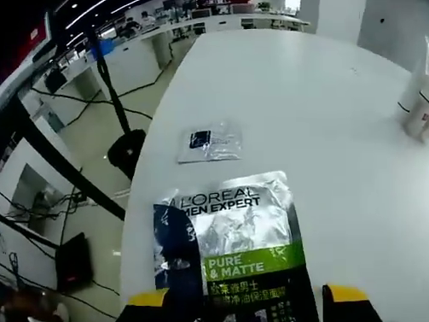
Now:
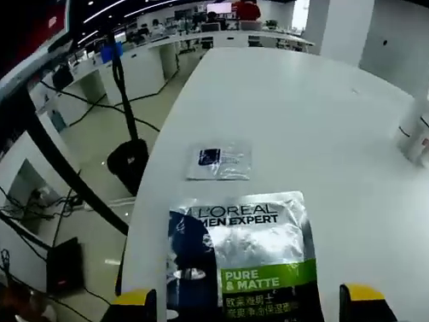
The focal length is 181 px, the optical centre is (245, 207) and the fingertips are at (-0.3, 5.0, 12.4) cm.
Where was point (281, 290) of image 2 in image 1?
[266, 275]
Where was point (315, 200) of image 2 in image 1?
[301, 180]
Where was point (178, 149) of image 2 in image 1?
[170, 134]
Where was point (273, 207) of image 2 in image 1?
[254, 189]
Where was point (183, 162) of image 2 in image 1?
[175, 147]
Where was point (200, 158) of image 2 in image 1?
[191, 141]
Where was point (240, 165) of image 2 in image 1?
[230, 145]
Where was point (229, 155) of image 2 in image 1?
[219, 136]
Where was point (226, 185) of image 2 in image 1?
[216, 166]
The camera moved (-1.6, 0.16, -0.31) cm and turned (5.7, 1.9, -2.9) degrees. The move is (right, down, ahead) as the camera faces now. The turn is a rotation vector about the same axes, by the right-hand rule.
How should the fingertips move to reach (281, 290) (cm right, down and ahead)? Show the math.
In image 1: (266, 275)
Lens distortion: too large to triangulate
Depth ≈ 10.8 cm
Right of the camera ≈ 2.4 cm
Down from the camera ≈ 5.4 cm
Offset = (right, down, depth) - fingertips = (2.4, 5.4, 10.8) - (-0.3, 5.0, 12.4) = (2.7, 0.4, -1.6) cm
Between the fingers? maybe
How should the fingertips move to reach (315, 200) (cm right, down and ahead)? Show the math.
In image 1: (301, 180)
Lens distortion: too large to triangulate
Depth ≈ 14.9 cm
Right of the camera ≈ 6.2 cm
Down from the camera ≈ -0.6 cm
Offset = (right, down, depth) - fingertips = (6.2, -0.6, 14.9) - (-0.3, 5.0, 12.4) = (6.5, -5.6, 2.5) cm
Between the fingers? no
